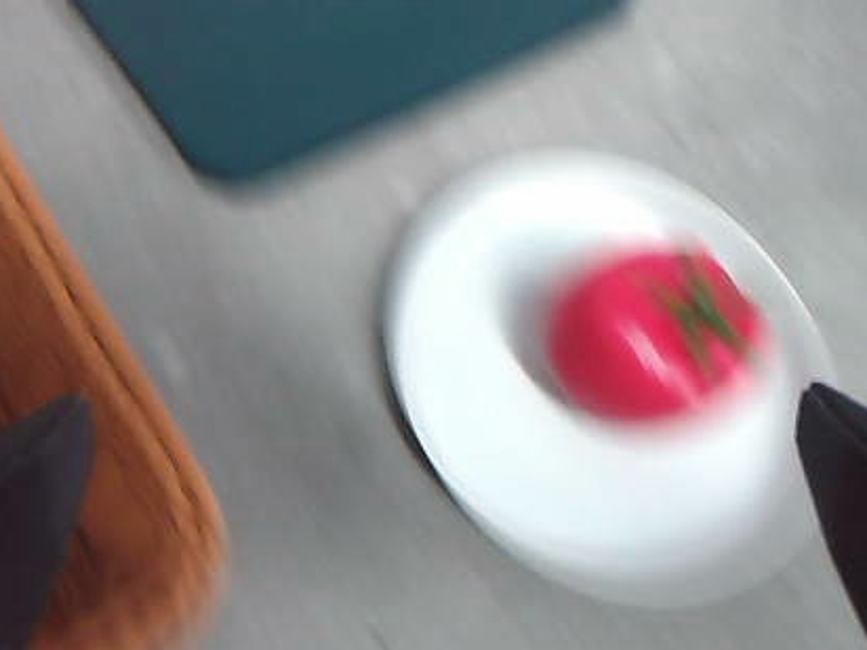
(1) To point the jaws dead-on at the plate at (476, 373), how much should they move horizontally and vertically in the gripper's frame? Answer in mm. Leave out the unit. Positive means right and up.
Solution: (10, -138)
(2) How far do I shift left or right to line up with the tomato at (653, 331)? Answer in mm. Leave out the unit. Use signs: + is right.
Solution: 75
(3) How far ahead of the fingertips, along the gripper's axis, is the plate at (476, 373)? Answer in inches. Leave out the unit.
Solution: 9.2
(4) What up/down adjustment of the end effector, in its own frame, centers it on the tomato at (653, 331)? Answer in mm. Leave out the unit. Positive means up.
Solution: -104
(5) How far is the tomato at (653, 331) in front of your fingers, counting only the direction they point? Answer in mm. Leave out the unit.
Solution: 208
